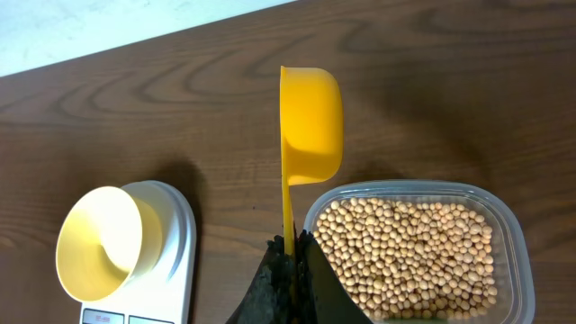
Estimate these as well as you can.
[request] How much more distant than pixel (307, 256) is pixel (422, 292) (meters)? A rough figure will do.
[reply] ~0.15 m.
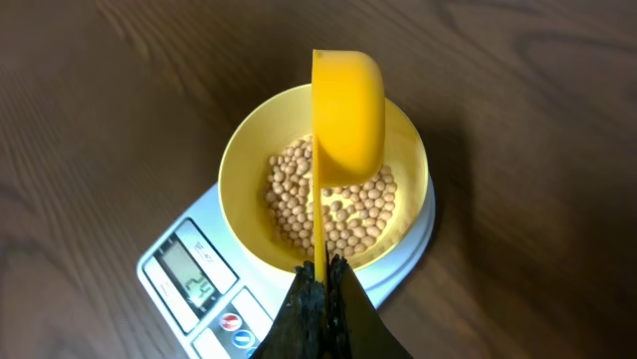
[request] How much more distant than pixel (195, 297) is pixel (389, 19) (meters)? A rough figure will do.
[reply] ~0.10 m.
